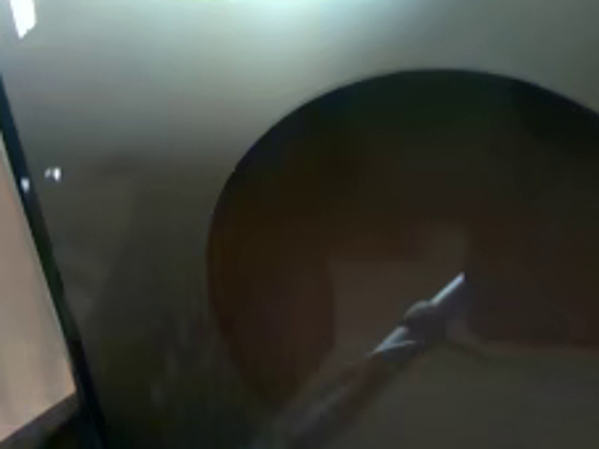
What's the camera depth reading for the spot at pixel (415,426)?
a) 91 millimetres
b) 51 millimetres
a) 91 millimetres
Give me the difference in range between the spot at pixel (344,386) and the spot at pixel (523,38), the first being farther.
a) 50 millimetres
b) 33 millimetres
c) 21 millimetres
d) 78 millimetres
c) 21 millimetres
How far is the spot at pixel (412,77) located from the spot at pixel (484,51)?
7 millimetres.
How far off is the spot at pixel (320,365) from the spot at pixel (201,413)?
a) 28 millimetres
b) 14 millimetres
b) 14 millimetres
